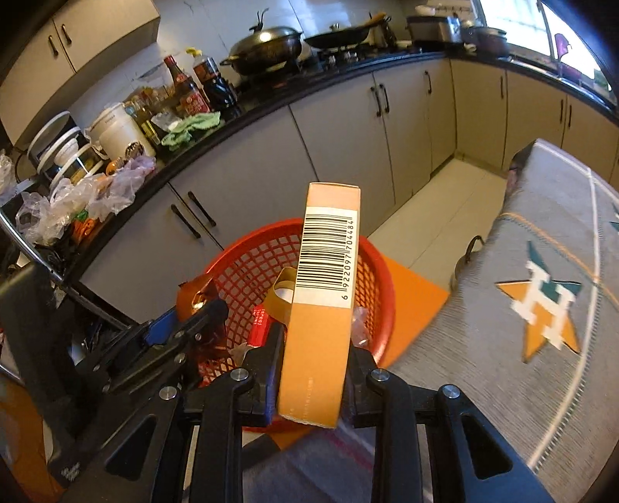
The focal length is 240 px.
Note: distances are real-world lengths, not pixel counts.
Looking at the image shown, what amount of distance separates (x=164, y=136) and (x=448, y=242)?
1236mm

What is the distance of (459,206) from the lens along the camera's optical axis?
41.68 inches

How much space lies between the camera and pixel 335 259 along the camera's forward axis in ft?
0.301

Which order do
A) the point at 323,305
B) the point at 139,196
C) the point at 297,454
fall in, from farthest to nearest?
the point at 139,196
the point at 297,454
the point at 323,305

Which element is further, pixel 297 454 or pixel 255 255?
pixel 255 255

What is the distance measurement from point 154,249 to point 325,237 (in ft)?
2.052

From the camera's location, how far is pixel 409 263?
3.222 feet

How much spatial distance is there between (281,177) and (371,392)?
694 mm

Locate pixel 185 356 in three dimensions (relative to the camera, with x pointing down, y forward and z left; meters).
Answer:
(0.046, 0.106, 0.062)

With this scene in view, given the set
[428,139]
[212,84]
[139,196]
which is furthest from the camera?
[428,139]

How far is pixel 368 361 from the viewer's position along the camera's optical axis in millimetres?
89

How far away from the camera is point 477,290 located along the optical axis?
0.464ft

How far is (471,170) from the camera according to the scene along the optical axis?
1.168 m

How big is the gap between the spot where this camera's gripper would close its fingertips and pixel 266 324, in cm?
12.9

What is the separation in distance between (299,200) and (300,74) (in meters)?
0.497

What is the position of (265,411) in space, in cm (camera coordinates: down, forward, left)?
(4.6, 6.5, 1.3)

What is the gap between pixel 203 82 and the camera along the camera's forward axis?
1.796 ft

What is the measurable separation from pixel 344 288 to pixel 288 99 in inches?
26.23

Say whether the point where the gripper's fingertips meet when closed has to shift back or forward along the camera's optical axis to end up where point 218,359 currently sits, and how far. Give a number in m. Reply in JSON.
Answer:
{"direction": "forward", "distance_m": 0.046}

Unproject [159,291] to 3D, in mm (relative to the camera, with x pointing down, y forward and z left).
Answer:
(74, 624, 445)

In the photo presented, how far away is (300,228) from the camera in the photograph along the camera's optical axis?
0.818 ft

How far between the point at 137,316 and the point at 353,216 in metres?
0.780

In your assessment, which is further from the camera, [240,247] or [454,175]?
[454,175]

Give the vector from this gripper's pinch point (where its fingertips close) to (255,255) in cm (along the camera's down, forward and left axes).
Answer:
(-4.9, 14.0, 5.9)

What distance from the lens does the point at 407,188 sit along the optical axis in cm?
112.0

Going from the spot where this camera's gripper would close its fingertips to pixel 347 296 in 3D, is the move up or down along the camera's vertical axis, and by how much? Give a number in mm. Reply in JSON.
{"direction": "up", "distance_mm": 25}

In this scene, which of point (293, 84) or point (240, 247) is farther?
point (293, 84)
